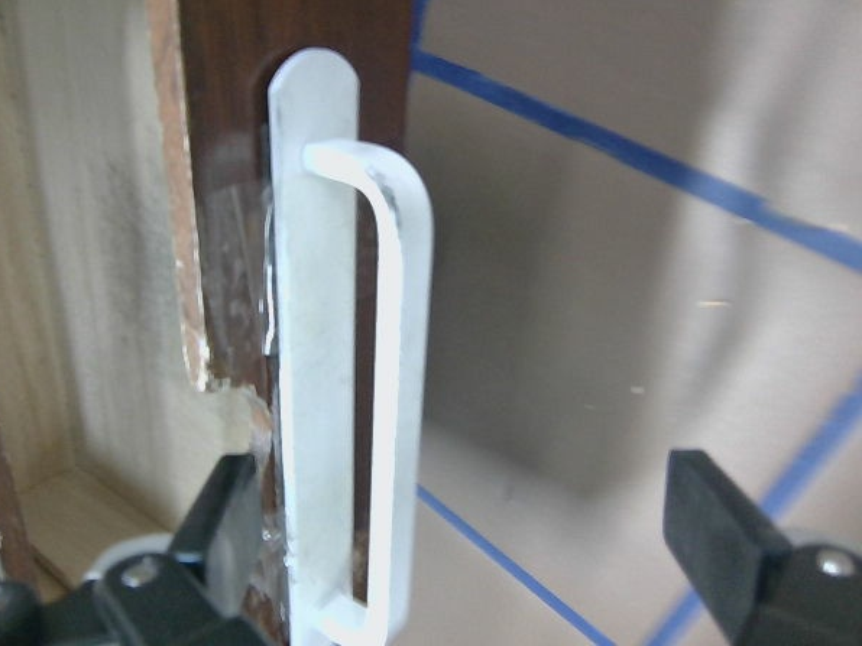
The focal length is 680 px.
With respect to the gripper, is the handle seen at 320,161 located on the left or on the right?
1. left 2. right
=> 1. left
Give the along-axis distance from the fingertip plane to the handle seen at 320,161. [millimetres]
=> 11 millimetres
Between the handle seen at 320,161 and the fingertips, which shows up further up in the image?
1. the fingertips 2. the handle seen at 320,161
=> 2. the handle seen at 320,161
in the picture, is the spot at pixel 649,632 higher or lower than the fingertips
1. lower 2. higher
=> 1. lower
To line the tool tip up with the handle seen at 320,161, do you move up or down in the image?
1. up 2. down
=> 1. up
